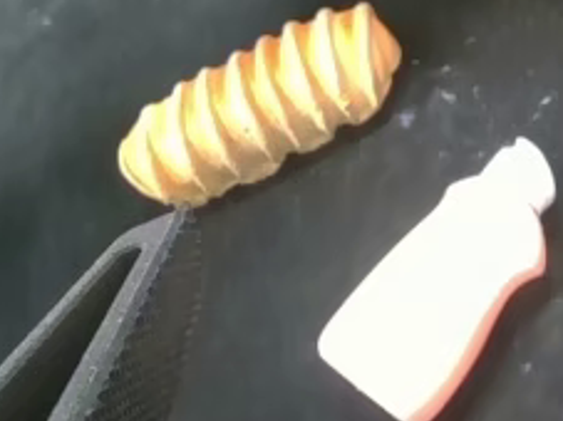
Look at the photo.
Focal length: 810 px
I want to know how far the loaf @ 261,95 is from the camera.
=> 38.6 cm
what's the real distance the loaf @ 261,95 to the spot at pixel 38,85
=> 22.0 cm
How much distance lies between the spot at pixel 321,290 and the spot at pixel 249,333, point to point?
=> 3.8 cm
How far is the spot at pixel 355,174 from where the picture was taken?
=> 37.9 cm
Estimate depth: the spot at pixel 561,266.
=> 29.9 cm
